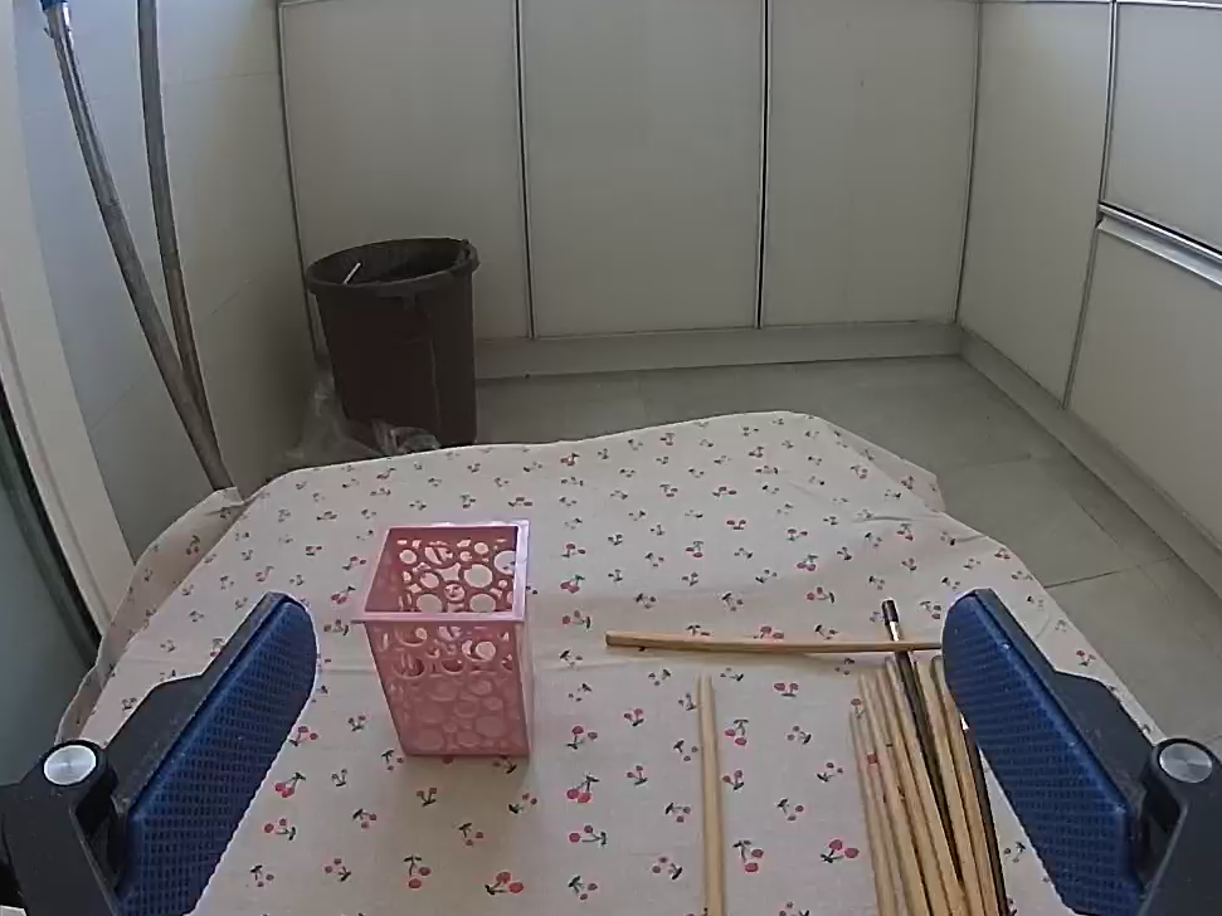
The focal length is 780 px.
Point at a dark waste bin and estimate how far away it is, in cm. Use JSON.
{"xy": [402, 334], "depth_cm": 103.2}
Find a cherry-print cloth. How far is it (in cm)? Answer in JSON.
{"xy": [509, 849], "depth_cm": 30.8}
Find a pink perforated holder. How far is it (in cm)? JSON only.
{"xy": [458, 644], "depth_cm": 32.5}
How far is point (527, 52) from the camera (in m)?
1.15
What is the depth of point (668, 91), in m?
1.20
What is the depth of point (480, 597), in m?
0.40
